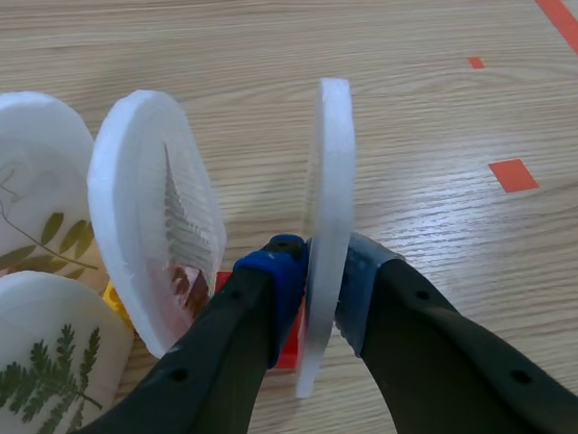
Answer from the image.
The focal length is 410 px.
In the comparison between the spot at pixel (297,110) and the spot at pixel (222,368), the closer to the camera is the spot at pixel (222,368).
The 3D distance between the spot at pixel (318,424) and the spot at pixel (559,50) comes to 0.285 m.
Relative to the camera, the spot at pixel (337,190) sits at a depth of 0.104 m.
Of the spot at pixel (318,424) and the spot at pixel (559,50), the more remote from the camera is the spot at pixel (559,50).
The camera sees the spot at pixel (501,248) at a depth of 0.195 m.
